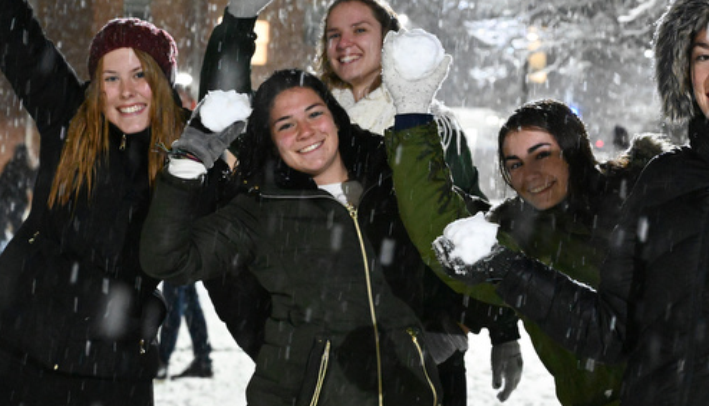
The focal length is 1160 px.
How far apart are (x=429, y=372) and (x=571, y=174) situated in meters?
1.16

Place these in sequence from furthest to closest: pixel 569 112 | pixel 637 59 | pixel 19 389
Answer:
pixel 637 59 → pixel 569 112 → pixel 19 389

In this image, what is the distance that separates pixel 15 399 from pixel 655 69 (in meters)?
2.21

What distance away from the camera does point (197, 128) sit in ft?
11.3

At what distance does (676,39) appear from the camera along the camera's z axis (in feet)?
10.5

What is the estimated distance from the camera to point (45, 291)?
12.3 feet

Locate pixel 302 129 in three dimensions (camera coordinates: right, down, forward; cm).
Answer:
(-16, -23, 362)

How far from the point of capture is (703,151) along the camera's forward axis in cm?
295

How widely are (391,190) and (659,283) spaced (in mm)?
1016

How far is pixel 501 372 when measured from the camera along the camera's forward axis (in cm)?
469

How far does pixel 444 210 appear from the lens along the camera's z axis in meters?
3.33

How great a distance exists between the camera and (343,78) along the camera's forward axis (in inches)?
186

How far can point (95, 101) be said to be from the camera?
153 inches

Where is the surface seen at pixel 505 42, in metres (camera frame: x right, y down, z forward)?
(2.82, -2.99, 21.37)

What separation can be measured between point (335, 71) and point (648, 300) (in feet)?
7.10

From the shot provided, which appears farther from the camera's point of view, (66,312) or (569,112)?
(569,112)

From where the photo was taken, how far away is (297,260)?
3.47 m

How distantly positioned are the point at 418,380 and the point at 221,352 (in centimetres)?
820

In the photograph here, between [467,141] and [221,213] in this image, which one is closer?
[221,213]

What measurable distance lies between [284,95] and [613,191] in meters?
1.29

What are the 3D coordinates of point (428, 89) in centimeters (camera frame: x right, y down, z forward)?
(22, -33, 338)

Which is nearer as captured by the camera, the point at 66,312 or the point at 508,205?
the point at 66,312

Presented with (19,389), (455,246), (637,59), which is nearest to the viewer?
(455,246)
